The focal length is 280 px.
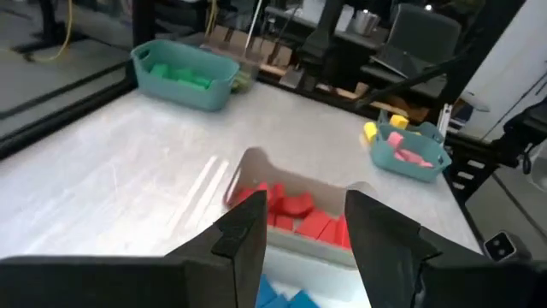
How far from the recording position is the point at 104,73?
270.2 cm

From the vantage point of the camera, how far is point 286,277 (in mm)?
320

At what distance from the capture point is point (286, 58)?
1.021 m

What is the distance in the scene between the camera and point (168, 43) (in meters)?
0.659

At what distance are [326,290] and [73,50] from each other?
11.903ft

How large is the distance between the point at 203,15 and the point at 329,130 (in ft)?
7.175

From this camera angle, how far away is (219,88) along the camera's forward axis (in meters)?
0.580

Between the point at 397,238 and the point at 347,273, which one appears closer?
the point at 397,238

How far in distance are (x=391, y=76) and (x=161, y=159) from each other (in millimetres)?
1017

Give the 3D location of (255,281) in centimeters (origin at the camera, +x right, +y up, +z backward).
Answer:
(-0.6, -3.5, -7.9)

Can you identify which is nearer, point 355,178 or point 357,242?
point 357,242

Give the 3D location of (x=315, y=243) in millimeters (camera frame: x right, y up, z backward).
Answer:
(42, -92, -293)

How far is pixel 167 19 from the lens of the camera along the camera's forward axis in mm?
2362

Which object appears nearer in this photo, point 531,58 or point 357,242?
point 357,242

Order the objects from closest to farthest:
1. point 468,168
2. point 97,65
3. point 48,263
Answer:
point 48,263
point 468,168
point 97,65

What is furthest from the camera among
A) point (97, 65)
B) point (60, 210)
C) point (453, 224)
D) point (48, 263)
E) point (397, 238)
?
point (97, 65)

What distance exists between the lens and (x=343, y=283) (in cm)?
31.2

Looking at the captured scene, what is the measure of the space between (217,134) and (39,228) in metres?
0.313

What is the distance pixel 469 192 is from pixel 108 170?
1.005 m

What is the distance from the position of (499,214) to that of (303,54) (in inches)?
102.53

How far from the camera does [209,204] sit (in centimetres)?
40.2

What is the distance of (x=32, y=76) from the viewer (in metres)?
2.308

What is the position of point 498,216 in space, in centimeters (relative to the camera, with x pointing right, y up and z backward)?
(191.9, -51.0, -235.8)
